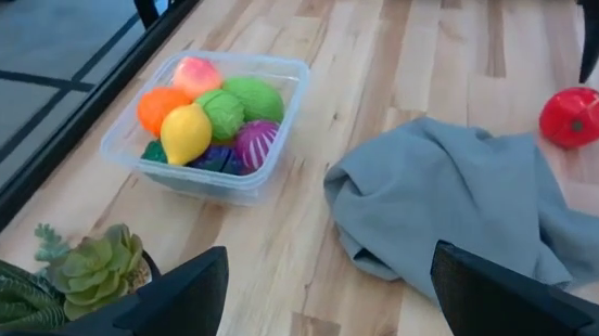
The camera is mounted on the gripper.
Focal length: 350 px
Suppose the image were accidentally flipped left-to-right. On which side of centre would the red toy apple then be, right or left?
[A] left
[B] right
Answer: [A] left
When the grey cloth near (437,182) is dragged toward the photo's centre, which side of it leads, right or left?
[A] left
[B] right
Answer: [A] left
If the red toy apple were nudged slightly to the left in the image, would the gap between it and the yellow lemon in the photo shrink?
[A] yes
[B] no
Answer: [A] yes
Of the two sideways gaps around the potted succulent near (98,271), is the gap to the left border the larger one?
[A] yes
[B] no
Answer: [B] no
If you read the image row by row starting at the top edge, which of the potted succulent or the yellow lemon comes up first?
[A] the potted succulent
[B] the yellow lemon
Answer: [B] the yellow lemon
